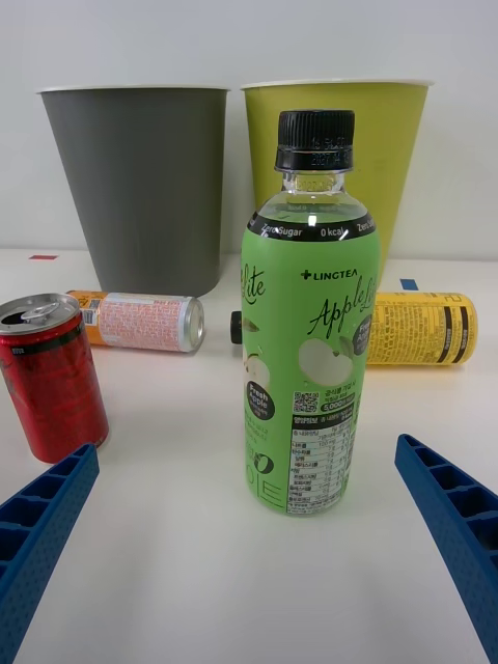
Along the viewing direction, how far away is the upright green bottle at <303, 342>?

~17.4 centimeters

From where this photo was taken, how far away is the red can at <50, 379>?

~23.6 centimeters

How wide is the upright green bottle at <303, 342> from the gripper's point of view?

~5.9 centimeters

